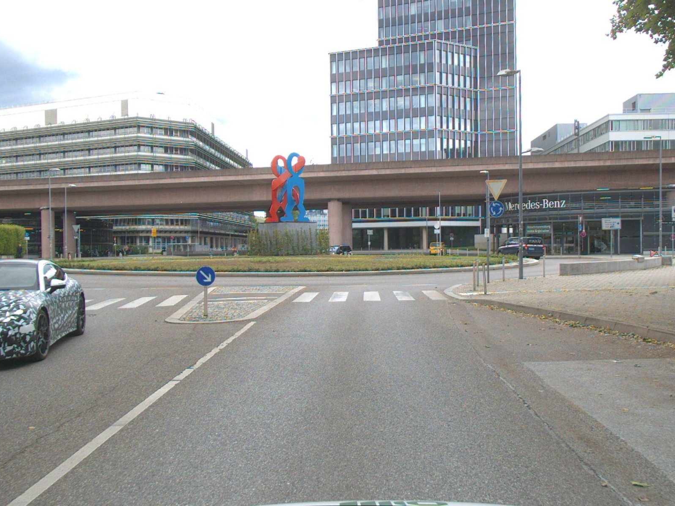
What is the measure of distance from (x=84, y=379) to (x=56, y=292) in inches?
131

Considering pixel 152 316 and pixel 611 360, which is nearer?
pixel 611 360

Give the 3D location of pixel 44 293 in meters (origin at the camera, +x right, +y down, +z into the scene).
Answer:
(-4.39, 0.58, 10.38)

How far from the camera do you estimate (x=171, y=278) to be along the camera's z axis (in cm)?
3319

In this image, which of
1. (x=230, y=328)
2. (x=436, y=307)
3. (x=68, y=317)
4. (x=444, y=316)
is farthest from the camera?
(x=436, y=307)

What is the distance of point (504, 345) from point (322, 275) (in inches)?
925

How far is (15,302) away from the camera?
9669mm

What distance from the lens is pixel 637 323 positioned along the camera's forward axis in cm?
1127

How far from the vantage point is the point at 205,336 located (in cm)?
1173

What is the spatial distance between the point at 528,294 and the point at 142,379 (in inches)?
537

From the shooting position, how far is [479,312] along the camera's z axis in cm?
1575

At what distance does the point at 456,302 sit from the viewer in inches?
731

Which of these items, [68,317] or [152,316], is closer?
[68,317]

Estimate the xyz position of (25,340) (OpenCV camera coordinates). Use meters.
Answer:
(-4.22, 1.14, 9.38)

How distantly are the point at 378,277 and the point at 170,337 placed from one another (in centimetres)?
2180

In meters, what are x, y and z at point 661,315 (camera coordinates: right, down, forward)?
(6.00, 1.10, 12.44)

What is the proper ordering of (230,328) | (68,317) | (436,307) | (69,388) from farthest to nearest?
(436,307)
(230,328)
(68,317)
(69,388)

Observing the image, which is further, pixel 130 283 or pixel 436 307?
pixel 130 283

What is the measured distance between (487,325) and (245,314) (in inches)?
207

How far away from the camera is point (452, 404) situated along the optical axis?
263 inches

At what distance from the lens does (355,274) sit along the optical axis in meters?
34.2

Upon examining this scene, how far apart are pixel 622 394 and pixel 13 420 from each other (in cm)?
592

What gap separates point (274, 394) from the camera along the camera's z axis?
711cm
